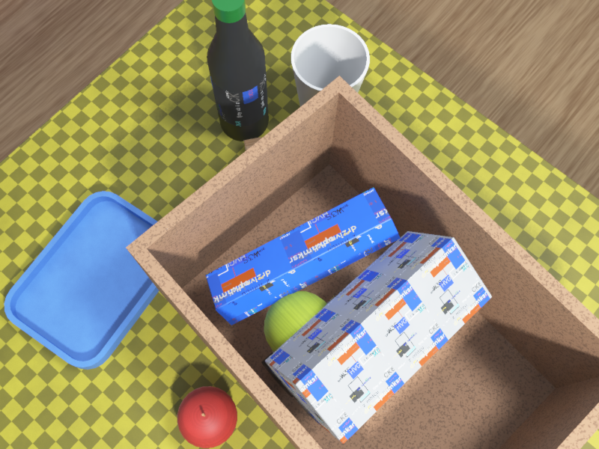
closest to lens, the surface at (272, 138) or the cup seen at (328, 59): surface at (272, 138)
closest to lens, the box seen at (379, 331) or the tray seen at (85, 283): box
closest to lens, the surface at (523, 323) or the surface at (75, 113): surface at (523, 323)
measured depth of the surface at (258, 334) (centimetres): 73
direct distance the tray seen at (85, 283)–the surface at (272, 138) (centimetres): 29
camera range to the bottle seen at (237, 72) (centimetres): 68
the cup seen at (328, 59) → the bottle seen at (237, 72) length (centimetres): 15
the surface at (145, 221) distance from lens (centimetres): 77
